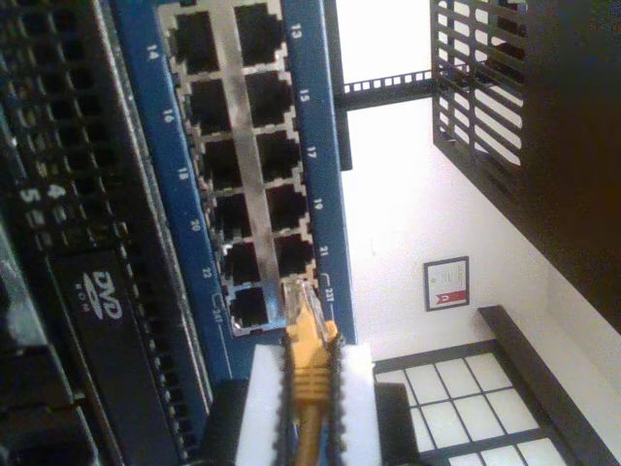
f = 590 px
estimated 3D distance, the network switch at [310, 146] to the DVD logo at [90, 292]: 62 mm.
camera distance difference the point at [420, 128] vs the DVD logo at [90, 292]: 3549 mm.
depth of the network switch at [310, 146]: 142 mm.
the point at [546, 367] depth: 4091 mm.
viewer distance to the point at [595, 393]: 3865 mm.
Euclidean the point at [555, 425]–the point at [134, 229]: 4042 mm.
